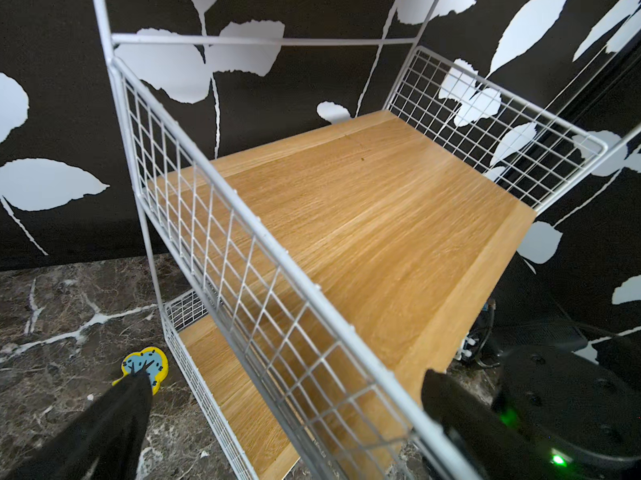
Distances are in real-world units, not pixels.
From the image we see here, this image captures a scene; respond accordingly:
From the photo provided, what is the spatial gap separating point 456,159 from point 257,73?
0.237 meters

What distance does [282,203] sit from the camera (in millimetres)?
184

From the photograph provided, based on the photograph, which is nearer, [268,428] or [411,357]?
[411,357]

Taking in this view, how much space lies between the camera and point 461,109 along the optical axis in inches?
18.34

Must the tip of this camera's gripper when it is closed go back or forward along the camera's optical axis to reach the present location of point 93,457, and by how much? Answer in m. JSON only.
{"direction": "back", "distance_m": 0.032}

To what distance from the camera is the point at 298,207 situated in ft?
0.613

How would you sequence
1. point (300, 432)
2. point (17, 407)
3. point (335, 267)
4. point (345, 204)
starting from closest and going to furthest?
point (300, 432) < point (335, 267) < point (345, 204) < point (17, 407)

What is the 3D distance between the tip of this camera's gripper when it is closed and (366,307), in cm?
6.9

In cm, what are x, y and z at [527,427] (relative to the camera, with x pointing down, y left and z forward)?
(8.6, -10.0, 14.6)

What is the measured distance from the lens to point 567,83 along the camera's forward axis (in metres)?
0.529

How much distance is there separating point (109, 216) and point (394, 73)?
432mm

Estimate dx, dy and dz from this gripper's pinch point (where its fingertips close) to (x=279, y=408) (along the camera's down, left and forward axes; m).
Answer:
(0.022, 0.008, 0.024)

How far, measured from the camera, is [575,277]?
0.623 meters

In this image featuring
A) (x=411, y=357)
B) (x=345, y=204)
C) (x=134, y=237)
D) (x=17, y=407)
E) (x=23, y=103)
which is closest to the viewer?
(x=411, y=357)

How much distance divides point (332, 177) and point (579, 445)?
190 mm

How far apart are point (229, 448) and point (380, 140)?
33.5 centimetres

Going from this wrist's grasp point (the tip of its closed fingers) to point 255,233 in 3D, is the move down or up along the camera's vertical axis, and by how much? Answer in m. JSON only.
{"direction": "up", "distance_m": 0.050}

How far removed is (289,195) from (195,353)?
0.245 m

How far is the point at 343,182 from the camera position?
220mm

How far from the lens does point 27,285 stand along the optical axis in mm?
305

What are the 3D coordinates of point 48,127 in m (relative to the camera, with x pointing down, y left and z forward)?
(-0.109, 0.280, 0.245)

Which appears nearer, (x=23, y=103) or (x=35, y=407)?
(x=23, y=103)

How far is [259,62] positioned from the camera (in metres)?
0.288

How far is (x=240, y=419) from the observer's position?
29.9 cm

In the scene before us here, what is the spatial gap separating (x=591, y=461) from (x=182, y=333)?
353 mm

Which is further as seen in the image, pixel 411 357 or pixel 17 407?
pixel 17 407

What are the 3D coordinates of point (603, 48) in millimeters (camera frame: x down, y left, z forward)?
(-301, -469, 497)
